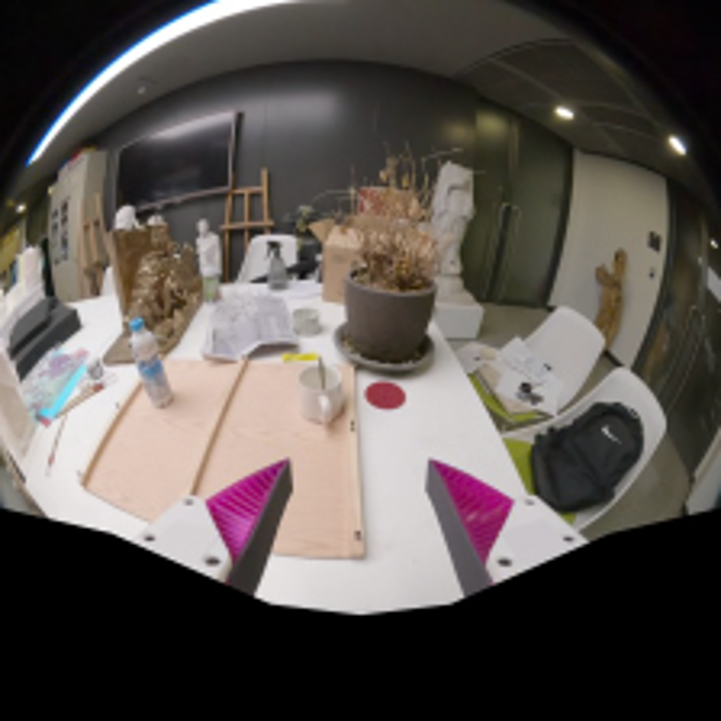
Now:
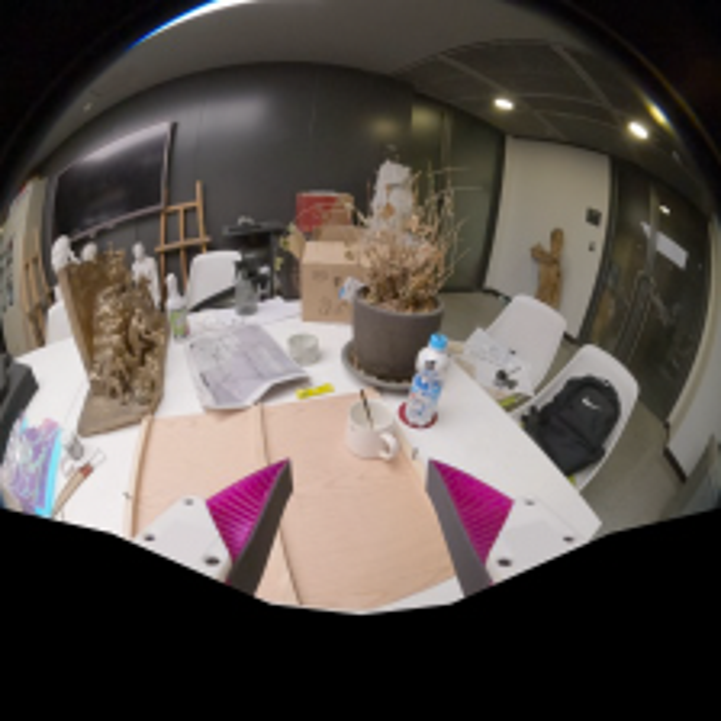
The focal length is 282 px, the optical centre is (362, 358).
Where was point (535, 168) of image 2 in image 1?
[601, 186]
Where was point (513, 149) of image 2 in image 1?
[581, 164]
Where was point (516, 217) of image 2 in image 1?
[583, 235]
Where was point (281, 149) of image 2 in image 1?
[346, 144]
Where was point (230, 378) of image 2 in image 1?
[236, 337]
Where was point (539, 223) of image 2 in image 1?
[604, 243]
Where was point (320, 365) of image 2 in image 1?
[317, 338]
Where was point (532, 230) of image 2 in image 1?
[598, 250]
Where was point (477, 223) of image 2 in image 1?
[545, 237]
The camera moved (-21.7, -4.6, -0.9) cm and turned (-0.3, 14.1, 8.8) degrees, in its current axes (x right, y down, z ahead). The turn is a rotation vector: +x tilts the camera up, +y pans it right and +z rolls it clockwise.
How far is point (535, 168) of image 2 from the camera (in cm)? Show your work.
In image 1: (601, 186)
Lens distortion: too large to triangulate
Depth by eye ~ 259.1 cm
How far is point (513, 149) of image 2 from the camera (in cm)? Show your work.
In image 1: (581, 164)
Lens distortion: too large to triangulate
Depth by eye ~ 276.4 cm
